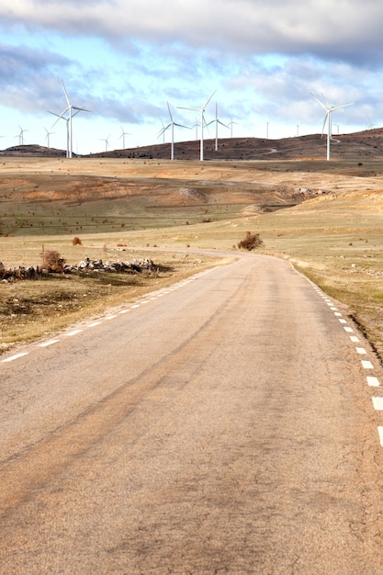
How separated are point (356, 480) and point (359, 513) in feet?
2.88

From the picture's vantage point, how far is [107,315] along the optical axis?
22.1 m

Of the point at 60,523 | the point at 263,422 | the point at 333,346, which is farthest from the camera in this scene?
the point at 333,346

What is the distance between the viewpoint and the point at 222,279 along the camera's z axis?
125ft

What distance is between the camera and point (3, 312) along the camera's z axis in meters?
23.0

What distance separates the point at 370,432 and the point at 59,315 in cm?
1643

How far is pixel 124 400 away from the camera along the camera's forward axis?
1045cm

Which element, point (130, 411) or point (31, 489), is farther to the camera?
point (130, 411)

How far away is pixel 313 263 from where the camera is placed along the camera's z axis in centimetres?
6112

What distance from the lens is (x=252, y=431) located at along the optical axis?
8.89m

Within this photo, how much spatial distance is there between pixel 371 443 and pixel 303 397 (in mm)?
2463

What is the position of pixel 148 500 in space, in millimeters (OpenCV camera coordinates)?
(-346, 1704, 6508)

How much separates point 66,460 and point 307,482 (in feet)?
7.35

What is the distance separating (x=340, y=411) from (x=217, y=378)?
264 centimetres

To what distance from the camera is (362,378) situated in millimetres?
12492

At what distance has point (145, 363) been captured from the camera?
44.5 ft

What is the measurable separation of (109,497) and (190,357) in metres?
7.65

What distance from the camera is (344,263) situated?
59812 millimetres

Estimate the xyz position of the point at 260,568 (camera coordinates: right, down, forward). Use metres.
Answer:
(0.44, 1.80, 5.21)

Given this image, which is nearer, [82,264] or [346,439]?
[346,439]

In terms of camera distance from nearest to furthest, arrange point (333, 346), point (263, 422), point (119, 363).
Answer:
point (263, 422) → point (119, 363) → point (333, 346)

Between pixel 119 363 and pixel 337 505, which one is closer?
pixel 337 505

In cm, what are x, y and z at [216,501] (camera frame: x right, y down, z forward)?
(20, 171, 646)
